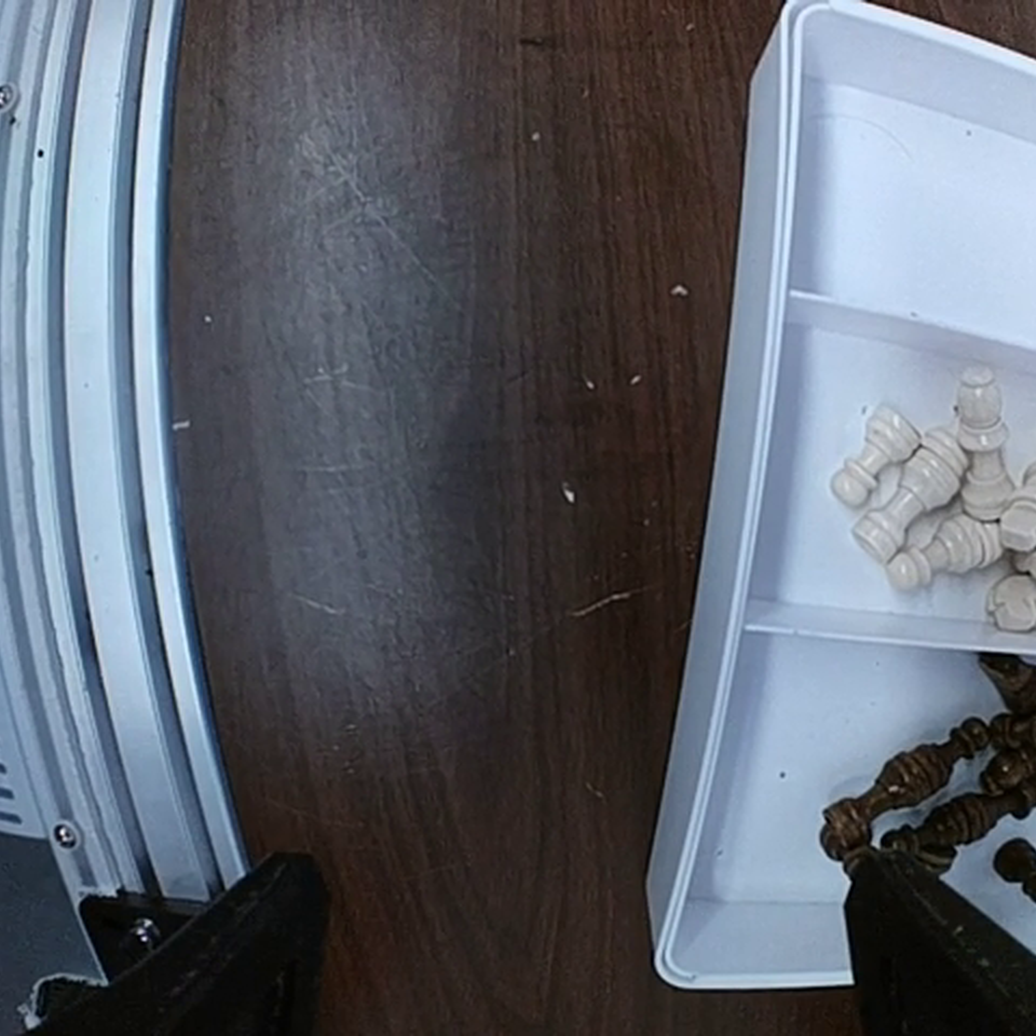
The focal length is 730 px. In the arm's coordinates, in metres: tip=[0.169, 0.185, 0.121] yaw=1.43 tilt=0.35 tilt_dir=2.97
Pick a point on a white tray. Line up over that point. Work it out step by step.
White tray: at (739, 540)
Going straight down, the gripper lands at: (581, 678)
Error right in the image ~ 0.036 m
Error up in the image ~ 0.043 m
Image right, in the arm's axes = (cos(yaw), sin(yaw)) = (cos(1.43), sin(1.43)) = (0.140, 0.990)
Image up, in the arm's axes = (-sin(yaw), cos(yaw)) = (-0.990, 0.140)
Move = error right * image right + error up * image up = 0.036 * (0.140, 0.990) + 0.043 * (-0.990, 0.140) = (-0.038, 0.042) m
New position = tip + move = (0.169, 0.185) + (-0.038, 0.042) = (0.131, 0.227) m
Distance to move = sqrt((-0.038)**2 + 0.042**2) = 0.057 m
Lined up before moving (within 0.02 m)? 0.057 >= 0.02, so no
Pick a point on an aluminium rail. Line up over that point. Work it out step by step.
Aluminium rail: at (48, 432)
Going straight down, the gripper lands at: (581, 678)
Error right in the image ~ -0.175 m
Error up in the image ~ 0.077 m
Image right, in the arm's axes = (cos(yaw), sin(yaw)) = (cos(1.43), sin(1.43)) = (0.140, 0.990)
Image up, in the arm's axes = (-sin(yaw), cos(yaw)) = (-0.990, 0.140)
Move = error right * image right + error up * image up = -0.175 * (0.140, 0.990) + 0.077 * (-0.990, 0.140) = (-0.101, -0.162) m
New position = tip + move = (0.169, 0.185) + (-0.101, -0.162) = (0.068, 0.023) m
Distance to move = sqrt((-0.101)**2 + (-0.162)**2) = 0.191 m
Lined up before moving (within 0.02 m)? 0.191 >= 0.02, so no
